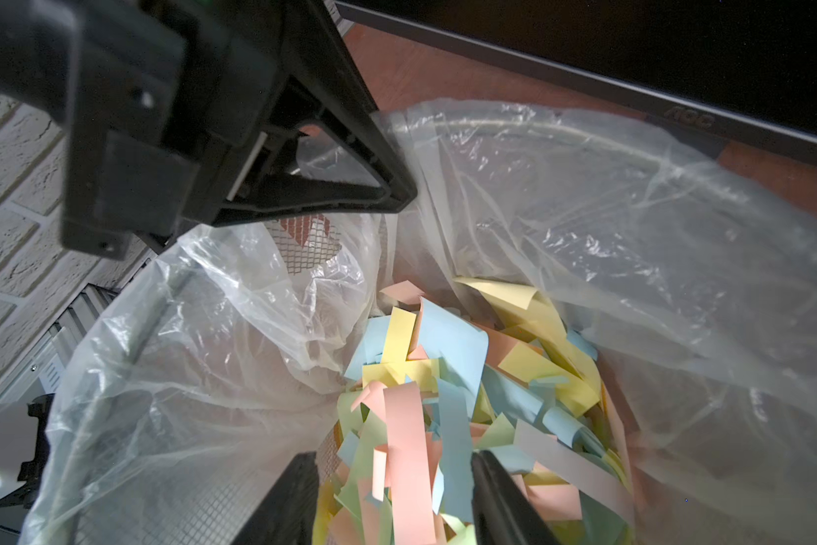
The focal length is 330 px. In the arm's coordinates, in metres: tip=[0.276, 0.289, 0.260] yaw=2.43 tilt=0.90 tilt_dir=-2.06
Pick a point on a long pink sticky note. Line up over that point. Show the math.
Long pink sticky note: pixel (405, 463)
Spot straight below the gripper: (438, 458)
Error right in the image ≈ -0.016 m
Error up in the image ≈ -0.003 m
Image right, in the arm's axes = (cos(yaw), sin(yaw)) = (cos(2.43), sin(2.43)) = (-0.757, 0.653)
Image up, in the arm's axes = (-sin(yaw), cos(yaw)) = (-0.653, -0.757)
Move = error right · image right + error up · image up = -0.016 · (-0.757, 0.653) + (-0.003) · (-0.653, -0.757) = (0.014, -0.008) m
Target = tip + move = (0.276, 0.289) + (0.014, -0.008) = (0.290, 0.281) m
Distance to move = √(0.014² + (-0.008)²) = 0.016 m
Lined up before the move (within 0.02 m)? 0.016 < 0.02, so yes
